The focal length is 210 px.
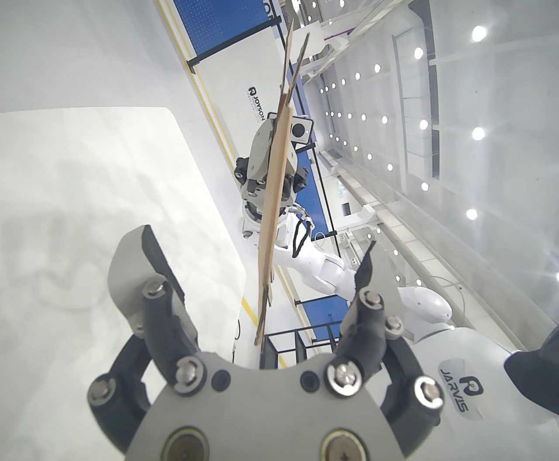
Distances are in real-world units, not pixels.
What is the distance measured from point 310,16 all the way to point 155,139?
16.930ft

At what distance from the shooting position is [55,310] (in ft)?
0.675

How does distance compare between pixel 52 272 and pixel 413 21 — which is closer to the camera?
pixel 52 272

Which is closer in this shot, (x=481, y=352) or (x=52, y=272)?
(x=52, y=272)

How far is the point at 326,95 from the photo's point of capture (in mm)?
6078

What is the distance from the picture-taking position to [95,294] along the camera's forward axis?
25.3cm

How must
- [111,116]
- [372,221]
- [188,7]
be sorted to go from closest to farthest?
[111,116] → [188,7] → [372,221]

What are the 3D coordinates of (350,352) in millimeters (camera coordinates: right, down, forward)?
(26, 36, 63)

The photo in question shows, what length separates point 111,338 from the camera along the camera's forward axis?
0.844 feet

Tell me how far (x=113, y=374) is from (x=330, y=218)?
334.9 cm

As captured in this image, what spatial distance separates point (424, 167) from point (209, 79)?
427.6cm

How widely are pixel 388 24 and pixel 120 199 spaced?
18.198 ft

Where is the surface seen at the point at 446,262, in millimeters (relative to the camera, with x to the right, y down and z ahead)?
(3792, 593, 4258)

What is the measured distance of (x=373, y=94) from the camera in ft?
15.611

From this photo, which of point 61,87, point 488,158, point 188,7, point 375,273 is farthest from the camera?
point 488,158

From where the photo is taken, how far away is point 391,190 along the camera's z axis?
5.422m

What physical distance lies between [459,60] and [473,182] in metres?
1.797

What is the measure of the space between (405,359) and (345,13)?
5270 mm

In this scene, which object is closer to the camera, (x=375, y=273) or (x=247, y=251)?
(x=375, y=273)

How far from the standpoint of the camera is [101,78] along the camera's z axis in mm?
1098

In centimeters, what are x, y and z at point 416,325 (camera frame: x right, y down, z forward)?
(38.5, 23.6, 52.1)

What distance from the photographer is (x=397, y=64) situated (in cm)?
375.5

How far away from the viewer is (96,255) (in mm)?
267
